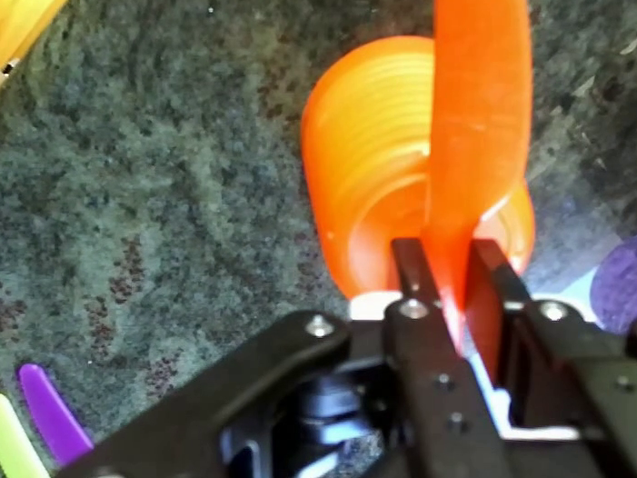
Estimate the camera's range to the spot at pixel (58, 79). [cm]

24.3 centimetres

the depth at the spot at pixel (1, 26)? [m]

1.138 metres

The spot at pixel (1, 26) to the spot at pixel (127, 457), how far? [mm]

1235 millimetres

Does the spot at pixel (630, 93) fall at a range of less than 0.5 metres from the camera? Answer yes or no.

yes

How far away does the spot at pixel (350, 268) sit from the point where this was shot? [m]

0.181 metres

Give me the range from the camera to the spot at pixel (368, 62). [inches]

8.7 inches

